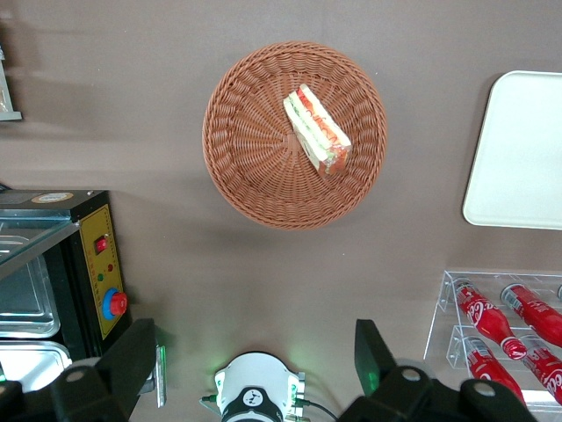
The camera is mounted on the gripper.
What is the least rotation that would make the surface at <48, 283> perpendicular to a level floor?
65°
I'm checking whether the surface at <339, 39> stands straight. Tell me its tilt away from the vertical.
90°
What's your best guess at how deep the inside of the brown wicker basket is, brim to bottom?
0.045 meters
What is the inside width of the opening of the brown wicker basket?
0.276 meters
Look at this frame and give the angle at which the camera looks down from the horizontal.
71°
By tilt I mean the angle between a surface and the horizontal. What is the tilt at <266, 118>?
2°
